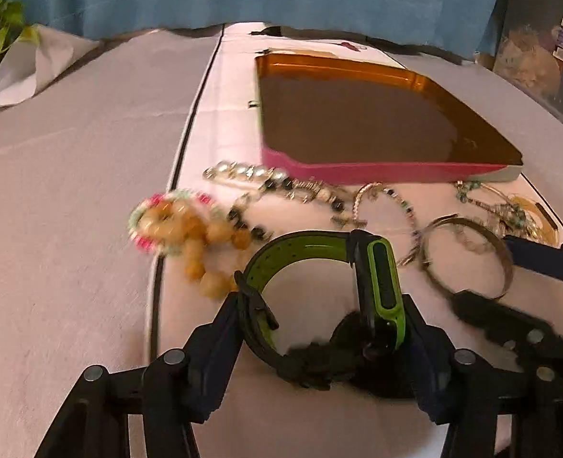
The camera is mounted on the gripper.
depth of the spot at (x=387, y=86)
346 millimeters

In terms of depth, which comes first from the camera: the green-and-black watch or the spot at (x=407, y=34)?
The green-and-black watch

